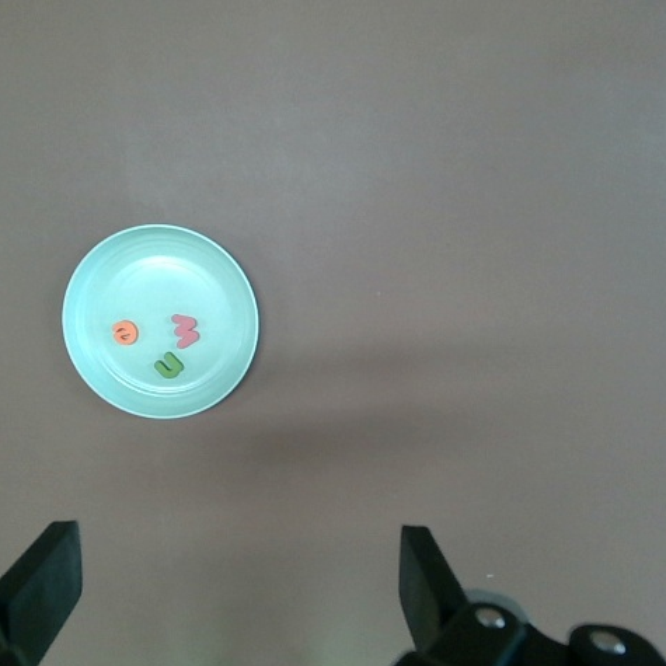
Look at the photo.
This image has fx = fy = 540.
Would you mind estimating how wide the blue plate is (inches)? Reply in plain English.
Somewhere near 7.7 inches.
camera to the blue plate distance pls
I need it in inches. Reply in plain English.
The depth is 22.3 inches.
